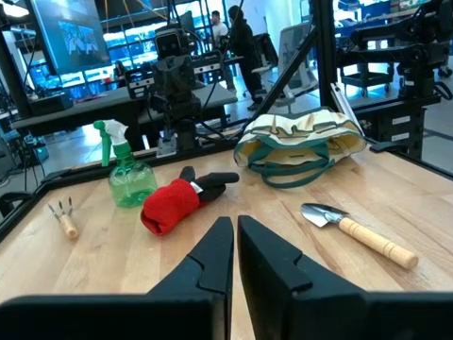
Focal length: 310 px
Which direction, right or left, must x grow across the image so that the wooden-handled trowel gets a smaller x than the pale wooden handle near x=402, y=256?
=> right
If the pale wooden handle rolls and bumps the wooden-handled trowel, does the wooden-handled trowel get pushed right or left as the camera sees it?
=> left
